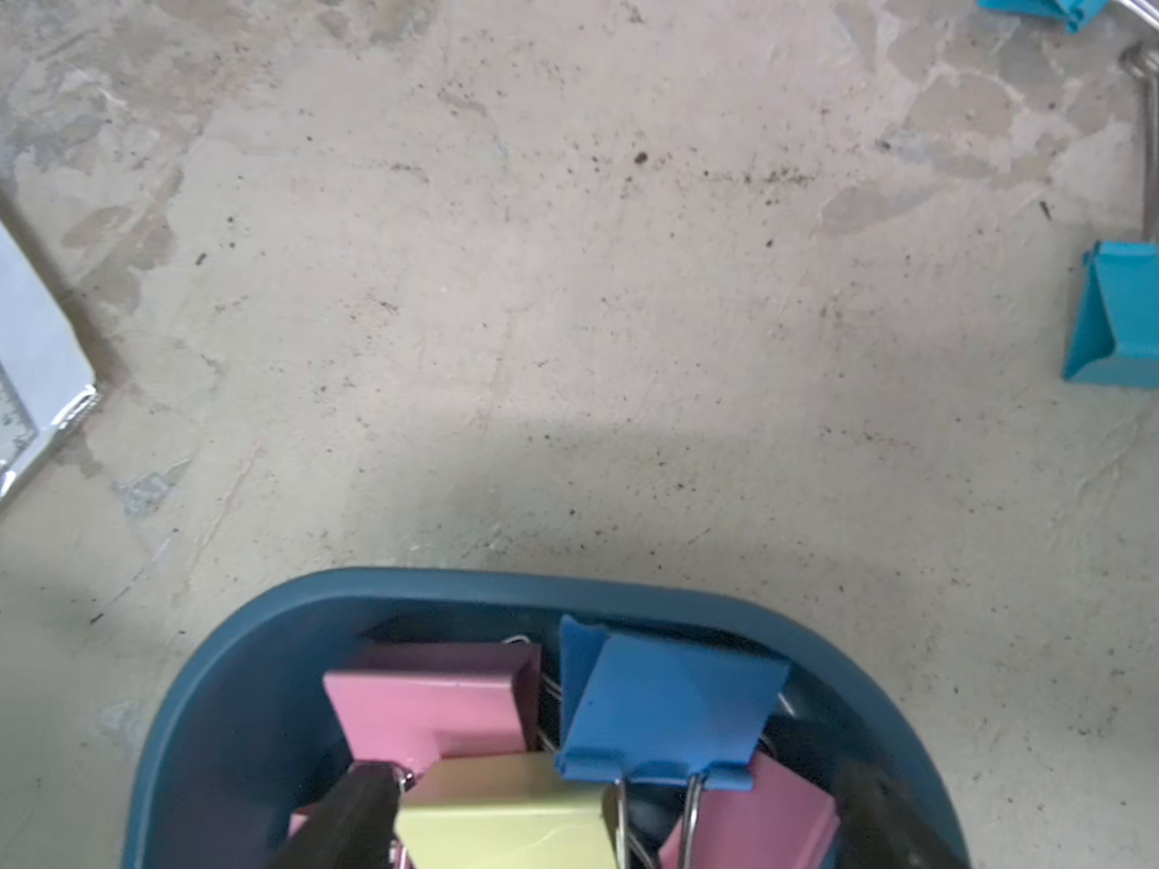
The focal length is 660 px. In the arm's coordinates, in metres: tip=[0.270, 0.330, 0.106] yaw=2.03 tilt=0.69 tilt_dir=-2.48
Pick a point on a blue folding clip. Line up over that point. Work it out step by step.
Blue folding clip: at (668, 709)
Spot straight below the gripper: (655, 732)
Error right in the image ~ 0.003 m
Error up in the image ~ 0.005 m
Image right, in the arm's axes = (cos(yaw), sin(yaw)) = (cos(2.03), sin(2.03)) = (-0.443, 0.896)
Image up, in the arm's axes = (-sin(yaw), cos(yaw)) = (-0.896, -0.443)
Move = error right * image right + error up * image up = 0.003 * (-0.443, 0.896) + 0.005 * (-0.896, -0.443) = (-0.006, 0.000) m
Target = tip + move = (0.270, 0.330) + (-0.006, 0.000) = (0.264, 0.330) m
Distance to move = sqrt((-0.006)**2 + 0.000**2) = 0.006 m
Lined up to begin with (within 0.02 m)? 0.006 < 0.02, so yes
